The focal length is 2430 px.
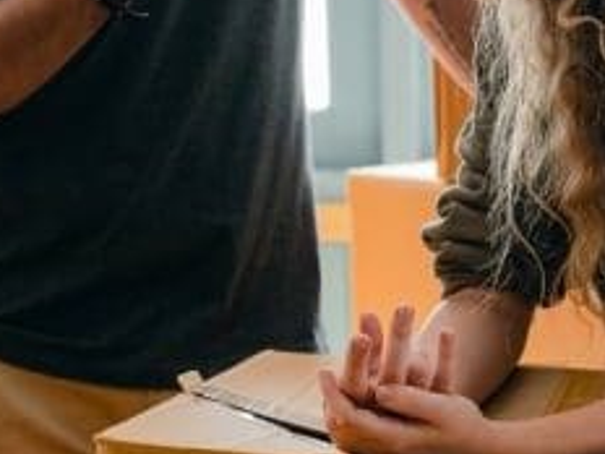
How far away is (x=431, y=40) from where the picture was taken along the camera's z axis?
206 cm

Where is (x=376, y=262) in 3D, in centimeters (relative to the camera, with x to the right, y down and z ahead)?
(7, 3, 232)

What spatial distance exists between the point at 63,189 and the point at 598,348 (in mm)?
538

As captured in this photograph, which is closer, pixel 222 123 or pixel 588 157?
pixel 588 157

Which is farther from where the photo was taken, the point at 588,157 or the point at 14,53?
the point at 14,53

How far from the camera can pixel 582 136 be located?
142cm

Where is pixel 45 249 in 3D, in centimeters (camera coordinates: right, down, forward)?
(-19, 2, 181)

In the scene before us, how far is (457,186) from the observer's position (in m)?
1.61

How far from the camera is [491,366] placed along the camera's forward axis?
1506mm

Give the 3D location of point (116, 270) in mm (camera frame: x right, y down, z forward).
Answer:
(-138, 32, 1808)

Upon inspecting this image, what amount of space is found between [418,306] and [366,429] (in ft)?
3.41

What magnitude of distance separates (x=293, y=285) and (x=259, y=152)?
0.37 feet

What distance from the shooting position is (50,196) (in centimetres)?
181

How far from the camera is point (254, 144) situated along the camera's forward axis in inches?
73.5

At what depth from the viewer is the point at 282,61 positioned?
1916 millimetres

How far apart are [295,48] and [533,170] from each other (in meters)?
0.50

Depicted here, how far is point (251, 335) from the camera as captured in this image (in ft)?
6.13

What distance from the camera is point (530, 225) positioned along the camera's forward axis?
1.55 m

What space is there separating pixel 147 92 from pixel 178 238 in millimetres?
112

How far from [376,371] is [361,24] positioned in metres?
2.22
